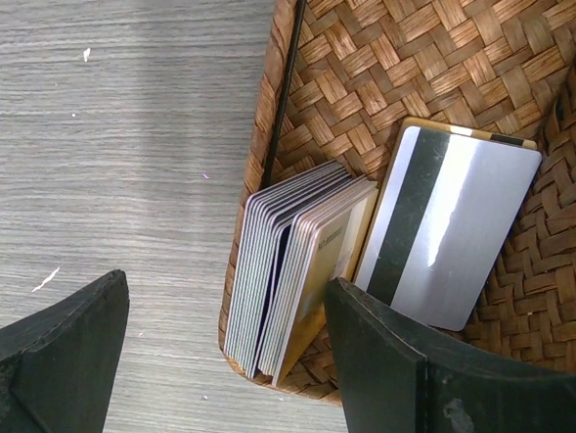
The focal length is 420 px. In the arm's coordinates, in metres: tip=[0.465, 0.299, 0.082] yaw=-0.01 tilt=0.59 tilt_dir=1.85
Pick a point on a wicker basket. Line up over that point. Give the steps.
Wicker basket: at (461, 63)
Spot straight below the gripper: (225, 284)
Gap right in the picture ≈ 0.082 m
Gap up in the picture ≈ 0.077 m
Picture right, in the arm's axes = (cos(yaw), sin(yaw)) = (cos(-0.01), sin(-0.01)) = (1.000, -0.010)
Picture up, in the arm's axes = (-sin(yaw), cos(yaw)) = (0.010, 1.000)
Move = gap right × picture right + gap up × picture up = 0.082 × (1.000, -0.010) + 0.077 × (0.010, 1.000) = (0.083, 0.076) m
Target = tip + move = (0.465, 0.299) + (0.083, 0.076) = (0.548, 0.375) m
Length of the move = √(0.083² + 0.076²) = 0.113 m
Already lined up (within 0.02 m)? 0.113 ≥ 0.02, so no
